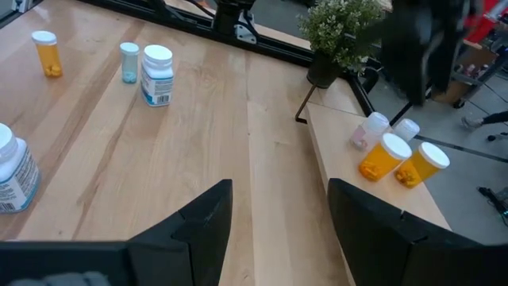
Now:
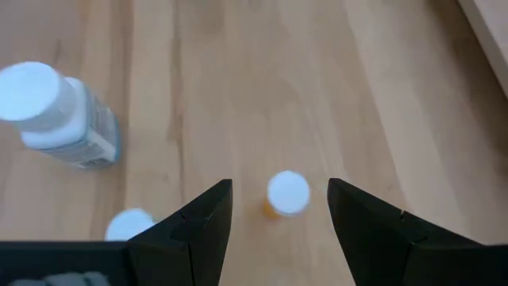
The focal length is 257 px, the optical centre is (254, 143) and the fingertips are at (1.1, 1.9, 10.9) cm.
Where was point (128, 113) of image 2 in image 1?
[53, 176]
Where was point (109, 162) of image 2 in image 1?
[14, 210]
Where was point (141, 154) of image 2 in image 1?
[47, 210]
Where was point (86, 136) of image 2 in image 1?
[7, 181]
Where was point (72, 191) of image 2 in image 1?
out of view
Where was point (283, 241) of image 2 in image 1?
out of view
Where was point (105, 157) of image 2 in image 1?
[13, 204]
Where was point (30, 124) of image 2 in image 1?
out of view
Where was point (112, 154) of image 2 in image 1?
[20, 203]
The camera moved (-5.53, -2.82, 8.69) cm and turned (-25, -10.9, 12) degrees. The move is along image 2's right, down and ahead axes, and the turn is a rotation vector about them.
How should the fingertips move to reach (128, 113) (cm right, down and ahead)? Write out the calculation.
Same point in image 1: (53, 176)
Lens distortion: small, but the point shifts too little to triangulate reliably
Depth ≈ 23.1 cm
Right of the camera = (x − centre x) × depth ÷ focal length = (128 − 254) × 23.1 ÷ 257 = -11.3 cm
Down from the camera = (y − centre y) × depth ÷ focal length = (113 − 143) × 23.1 ÷ 257 = -2.7 cm
Offset = (right, down, depth) − fingertips = (-11.3, -2.7, 23.1) − (1.1, 1.9, 10.9) = (-12.4, -4.6, 12.2) cm
Is that point where the fingertips would close? no
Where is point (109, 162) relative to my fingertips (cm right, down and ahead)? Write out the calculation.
Same point in image 1: (14, 210)
Lens distortion: small
Corrected for the turn = (14, 210) rotated by (25, 10.9, -12) degrees = (105, 131)
Parallax in y = 131 − 162 = -31 px
Pixels from centre = 131 − 143 = -12 px
Depth = (focal length × move down − pixels from centre × move ahead) ÷ parallax = (257 × (-2.82) − (-12) × 8.69) ÷ (-31) = (-724.74 − (-104.28)) ÷ (-31) = -620.46 ÷ (-31) = 20.0 cm
Right of the camera = (x − centre x) × depth ÷ focal length = (109 − 254) × 20.0 ÷ 257 = -11.3 cm
Down from the camera = (y − centre y) × depth ÷ focal length = (162 − 143) × 20.0 ÷ 257 = 1.5 cm
Offset = (right, down, depth) − fingertips = (-11.3, 1.5, 20.0) − (1.1, 1.9, 10.9) = (-12.4, -0.4, 9.1) cm
Is that point where the fingertips would close? no
